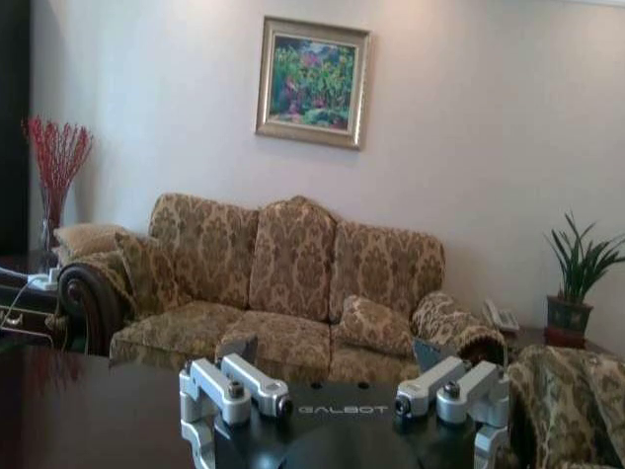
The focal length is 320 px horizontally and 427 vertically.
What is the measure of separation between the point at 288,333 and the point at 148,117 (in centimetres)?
174.7

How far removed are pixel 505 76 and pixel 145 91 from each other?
2729 millimetres

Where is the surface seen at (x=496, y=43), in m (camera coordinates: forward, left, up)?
(2.346, -1.356, 1.056)

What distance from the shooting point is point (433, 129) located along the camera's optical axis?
239.7 cm

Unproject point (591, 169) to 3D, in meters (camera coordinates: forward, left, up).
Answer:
(2.367, -2.101, 0.367)

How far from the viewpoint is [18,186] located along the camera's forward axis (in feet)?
8.035

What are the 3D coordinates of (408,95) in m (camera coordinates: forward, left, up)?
(2.392, -0.715, 0.782)

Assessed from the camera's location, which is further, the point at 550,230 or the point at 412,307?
the point at 550,230

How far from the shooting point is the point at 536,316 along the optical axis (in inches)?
94.89

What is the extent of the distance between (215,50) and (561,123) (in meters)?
2.633

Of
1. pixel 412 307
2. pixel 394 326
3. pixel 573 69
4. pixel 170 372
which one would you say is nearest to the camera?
pixel 170 372

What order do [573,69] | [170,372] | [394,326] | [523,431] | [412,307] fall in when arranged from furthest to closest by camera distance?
[573,69] → [412,307] → [394,326] → [523,431] → [170,372]

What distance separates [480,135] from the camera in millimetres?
2384

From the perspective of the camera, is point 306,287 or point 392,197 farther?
point 392,197

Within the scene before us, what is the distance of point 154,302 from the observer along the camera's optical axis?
178.1 centimetres

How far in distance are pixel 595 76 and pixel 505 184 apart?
2.847 feet

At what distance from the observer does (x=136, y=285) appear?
1.726 meters

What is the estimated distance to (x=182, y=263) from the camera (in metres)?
2.158

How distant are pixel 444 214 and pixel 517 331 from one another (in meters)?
0.771

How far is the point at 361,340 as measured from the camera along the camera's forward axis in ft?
5.577

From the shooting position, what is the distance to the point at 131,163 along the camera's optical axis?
99.06 inches

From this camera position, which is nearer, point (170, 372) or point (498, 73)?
point (170, 372)

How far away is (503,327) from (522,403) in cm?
89.1
